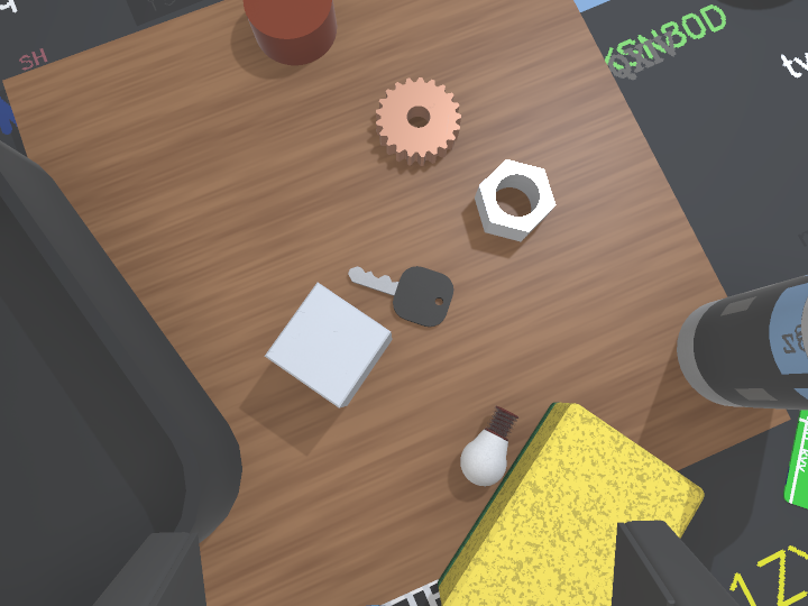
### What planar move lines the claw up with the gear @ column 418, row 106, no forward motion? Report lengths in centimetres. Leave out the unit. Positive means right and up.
0.7, 12.3

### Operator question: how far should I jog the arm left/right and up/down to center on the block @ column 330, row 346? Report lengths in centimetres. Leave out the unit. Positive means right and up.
-3.0, 2.1

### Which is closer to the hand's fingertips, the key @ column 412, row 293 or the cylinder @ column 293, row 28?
key

